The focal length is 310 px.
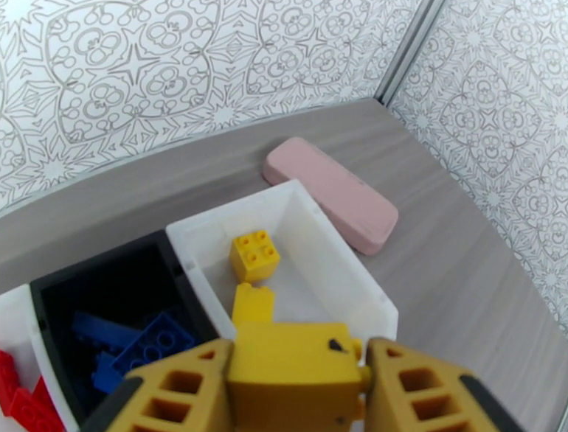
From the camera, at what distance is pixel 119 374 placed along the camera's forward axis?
0.565 ft

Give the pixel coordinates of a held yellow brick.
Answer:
(287, 393)

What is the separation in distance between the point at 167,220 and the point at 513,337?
1.561ft

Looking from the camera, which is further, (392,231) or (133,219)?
(392,231)

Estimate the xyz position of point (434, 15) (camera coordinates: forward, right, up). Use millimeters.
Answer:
(410, 269, 360)

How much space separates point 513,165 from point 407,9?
33.5 cm

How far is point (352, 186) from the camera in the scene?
0.348m

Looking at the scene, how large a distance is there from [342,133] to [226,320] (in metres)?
0.352

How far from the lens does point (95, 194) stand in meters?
0.293

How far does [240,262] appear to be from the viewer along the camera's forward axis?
0.258 meters

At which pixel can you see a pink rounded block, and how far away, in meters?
(332, 193), 0.336 meters

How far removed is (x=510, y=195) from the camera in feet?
1.443

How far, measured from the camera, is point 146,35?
9.58 inches

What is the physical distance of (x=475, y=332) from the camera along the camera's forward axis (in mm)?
305

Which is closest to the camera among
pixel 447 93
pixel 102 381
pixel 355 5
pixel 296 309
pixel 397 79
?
pixel 102 381

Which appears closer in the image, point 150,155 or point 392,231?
point 150,155

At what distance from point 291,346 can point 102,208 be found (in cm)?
28.4

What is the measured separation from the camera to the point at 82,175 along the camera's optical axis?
1.051ft

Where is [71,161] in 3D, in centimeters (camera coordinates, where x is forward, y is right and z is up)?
(29.8, -26.0, 6.3)
